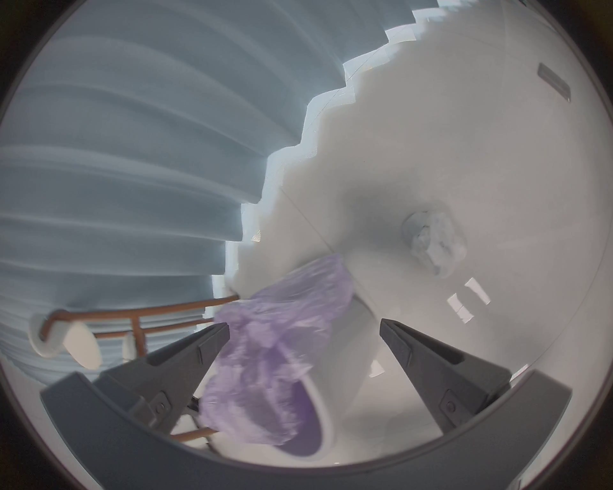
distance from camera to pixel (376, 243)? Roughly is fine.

30 cm.

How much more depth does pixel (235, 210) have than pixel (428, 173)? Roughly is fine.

28 cm.

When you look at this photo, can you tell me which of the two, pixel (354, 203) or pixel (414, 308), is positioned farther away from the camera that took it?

Pixel (354, 203).

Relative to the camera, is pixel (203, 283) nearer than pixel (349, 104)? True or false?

False.

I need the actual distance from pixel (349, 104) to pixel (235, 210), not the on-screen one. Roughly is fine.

46 cm.

